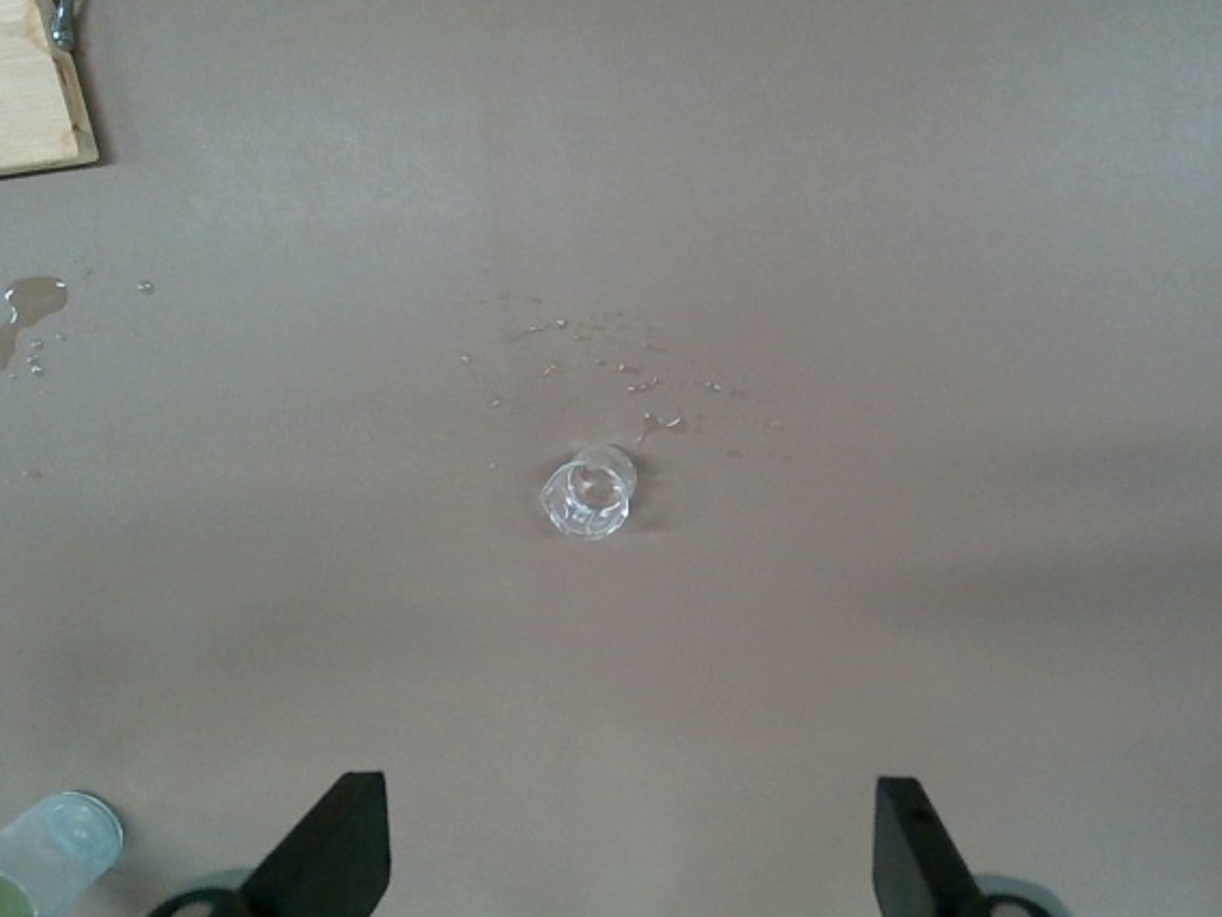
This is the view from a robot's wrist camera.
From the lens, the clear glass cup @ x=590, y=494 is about 21.3 inches away.
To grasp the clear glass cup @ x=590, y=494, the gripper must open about 2.7 inches.
